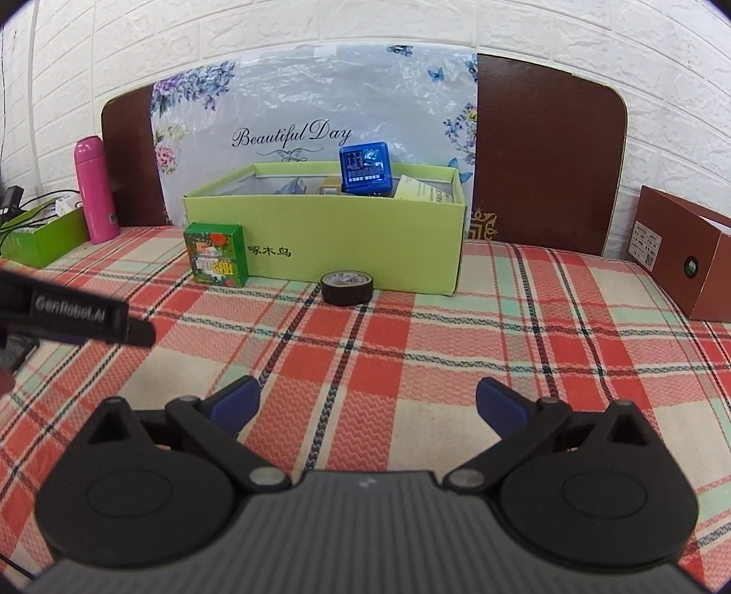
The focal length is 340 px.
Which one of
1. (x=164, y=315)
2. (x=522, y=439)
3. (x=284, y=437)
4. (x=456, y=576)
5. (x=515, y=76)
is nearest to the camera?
(x=456, y=576)

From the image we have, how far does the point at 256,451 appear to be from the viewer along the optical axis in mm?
175

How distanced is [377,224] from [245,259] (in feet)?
0.460

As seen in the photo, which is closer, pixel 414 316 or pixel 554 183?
pixel 414 316

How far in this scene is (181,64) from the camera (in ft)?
1.266

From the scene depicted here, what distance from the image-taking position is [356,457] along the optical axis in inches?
6.90

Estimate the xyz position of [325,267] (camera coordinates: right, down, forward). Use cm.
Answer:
(-3.7, -2.6, 31.6)

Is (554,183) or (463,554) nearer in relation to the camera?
(463,554)

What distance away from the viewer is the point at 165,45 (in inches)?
14.45

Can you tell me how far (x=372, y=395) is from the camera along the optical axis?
0.215m

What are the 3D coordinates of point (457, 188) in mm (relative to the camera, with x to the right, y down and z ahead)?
(92, -108, 323)

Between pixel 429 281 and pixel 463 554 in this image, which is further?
pixel 429 281

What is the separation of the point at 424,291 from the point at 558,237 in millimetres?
241

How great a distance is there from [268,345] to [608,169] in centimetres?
45.5

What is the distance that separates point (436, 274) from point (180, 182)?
1.408ft

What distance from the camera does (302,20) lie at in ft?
1.112

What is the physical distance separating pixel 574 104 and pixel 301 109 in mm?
350

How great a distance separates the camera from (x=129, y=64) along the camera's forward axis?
1.265 feet

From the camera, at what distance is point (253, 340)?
25.8cm

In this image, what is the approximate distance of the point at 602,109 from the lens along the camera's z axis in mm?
307

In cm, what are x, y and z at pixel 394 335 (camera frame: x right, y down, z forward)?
(2.2, 3.2, 26.7)

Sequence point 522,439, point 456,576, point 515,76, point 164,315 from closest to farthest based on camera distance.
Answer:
point 456,576
point 522,439
point 164,315
point 515,76

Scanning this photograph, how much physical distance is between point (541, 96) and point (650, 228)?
0.751 feet
